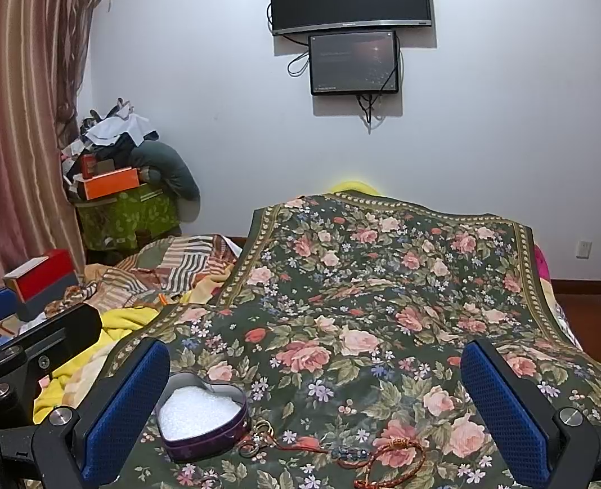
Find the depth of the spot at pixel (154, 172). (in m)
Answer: 1.66 m
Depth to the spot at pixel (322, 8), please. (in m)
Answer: 1.30 m
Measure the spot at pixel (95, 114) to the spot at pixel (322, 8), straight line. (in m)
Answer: 1.32 m
